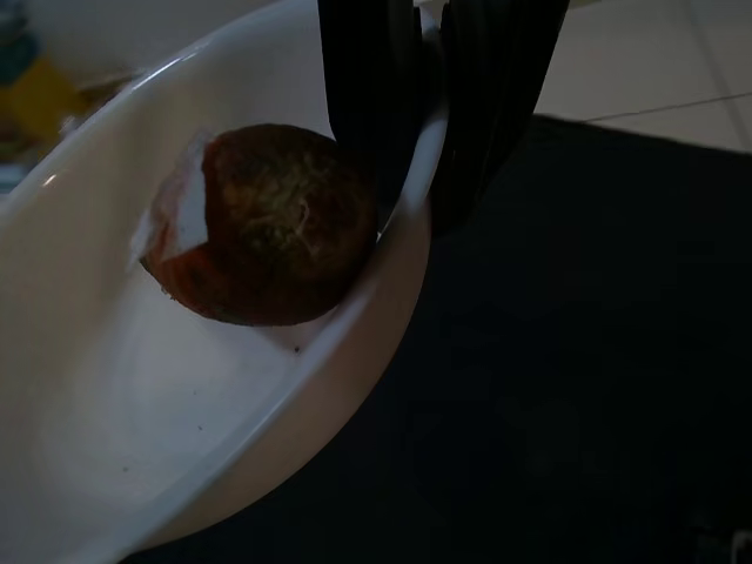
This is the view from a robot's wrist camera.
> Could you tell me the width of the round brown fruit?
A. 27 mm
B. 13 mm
A
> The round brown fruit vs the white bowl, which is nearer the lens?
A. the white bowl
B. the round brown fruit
B
